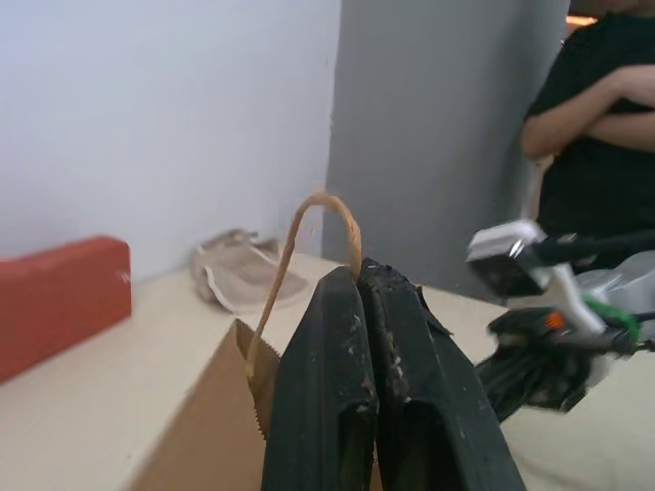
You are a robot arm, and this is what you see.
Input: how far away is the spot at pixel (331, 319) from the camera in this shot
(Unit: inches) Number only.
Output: 2.7
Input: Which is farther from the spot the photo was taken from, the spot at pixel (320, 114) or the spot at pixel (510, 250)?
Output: spot at pixel (320, 114)
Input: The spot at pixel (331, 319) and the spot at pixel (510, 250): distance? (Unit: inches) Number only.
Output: 7.7
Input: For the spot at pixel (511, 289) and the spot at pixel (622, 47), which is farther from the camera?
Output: spot at pixel (622, 47)
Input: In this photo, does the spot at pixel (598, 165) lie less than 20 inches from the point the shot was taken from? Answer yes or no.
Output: No.
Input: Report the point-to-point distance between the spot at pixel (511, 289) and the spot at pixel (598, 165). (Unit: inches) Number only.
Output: 32.6
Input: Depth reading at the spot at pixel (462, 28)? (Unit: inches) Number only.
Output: 35.3
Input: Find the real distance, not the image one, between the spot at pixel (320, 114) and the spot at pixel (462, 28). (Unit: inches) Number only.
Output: 14.6
